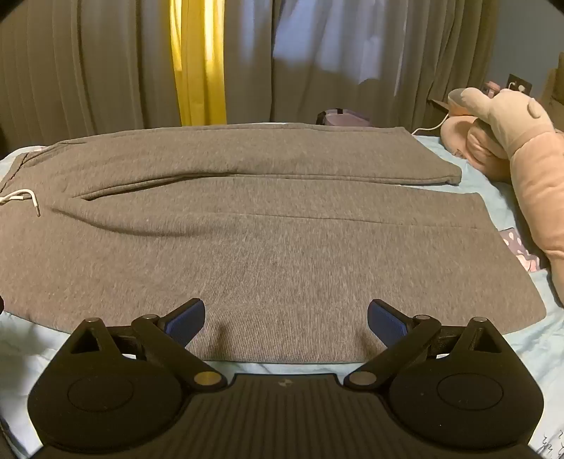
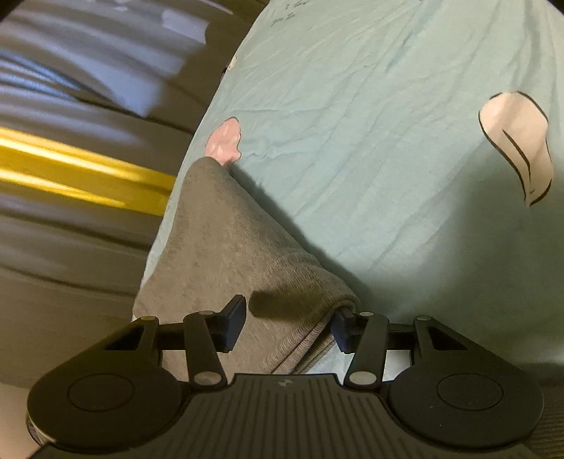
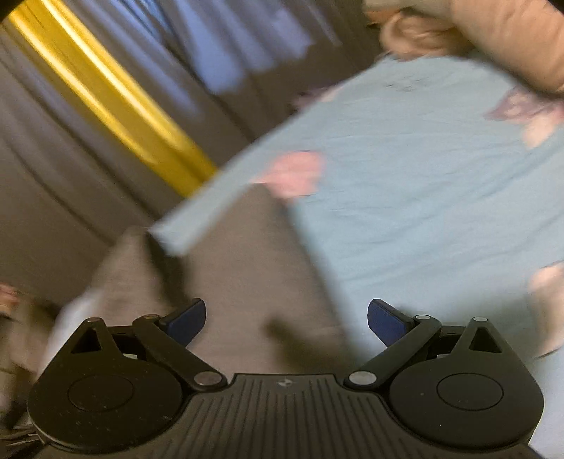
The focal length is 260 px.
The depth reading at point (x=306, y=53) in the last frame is 45.7 inches.
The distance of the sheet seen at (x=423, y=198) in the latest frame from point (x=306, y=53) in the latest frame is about 52.2 inches.
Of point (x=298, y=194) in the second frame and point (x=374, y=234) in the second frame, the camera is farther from point (x=298, y=194) in the second frame.
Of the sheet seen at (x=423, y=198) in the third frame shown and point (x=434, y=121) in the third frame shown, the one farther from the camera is point (x=434, y=121) in the third frame shown.
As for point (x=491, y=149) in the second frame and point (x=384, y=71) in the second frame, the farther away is point (x=384, y=71) in the second frame.
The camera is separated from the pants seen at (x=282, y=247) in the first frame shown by 11.2 inches.
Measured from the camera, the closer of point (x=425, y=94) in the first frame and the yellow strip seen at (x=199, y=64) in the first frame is the yellow strip seen at (x=199, y=64) in the first frame.
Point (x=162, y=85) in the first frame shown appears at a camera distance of 41.7 inches.
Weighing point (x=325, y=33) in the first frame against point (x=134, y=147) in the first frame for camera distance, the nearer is point (x=134, y=147) in the first frame.
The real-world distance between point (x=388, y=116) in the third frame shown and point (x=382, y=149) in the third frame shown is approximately 3.4 inches.
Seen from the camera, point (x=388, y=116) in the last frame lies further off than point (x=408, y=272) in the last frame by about 5.8 inches.
